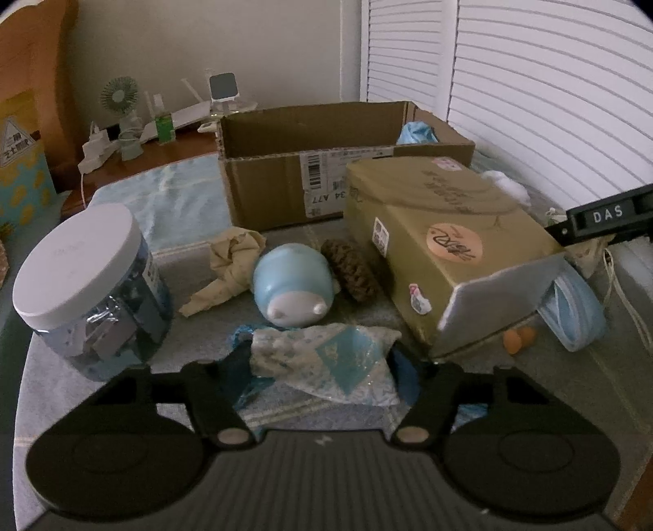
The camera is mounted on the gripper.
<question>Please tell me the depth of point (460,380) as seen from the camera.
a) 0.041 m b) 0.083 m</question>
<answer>b)</answer>
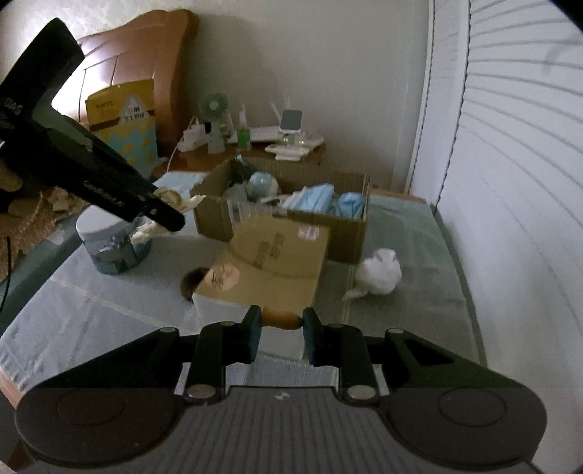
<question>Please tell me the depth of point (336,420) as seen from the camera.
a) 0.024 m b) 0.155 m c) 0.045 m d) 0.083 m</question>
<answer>c)</answer>
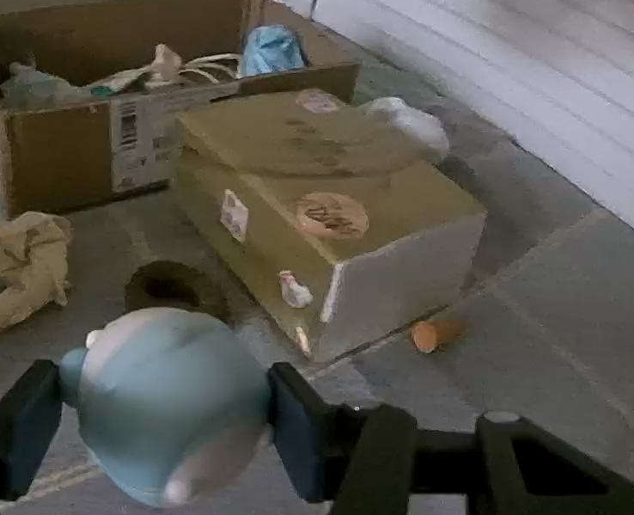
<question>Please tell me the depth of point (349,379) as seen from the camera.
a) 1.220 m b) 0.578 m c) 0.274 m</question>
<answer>c)</answer>
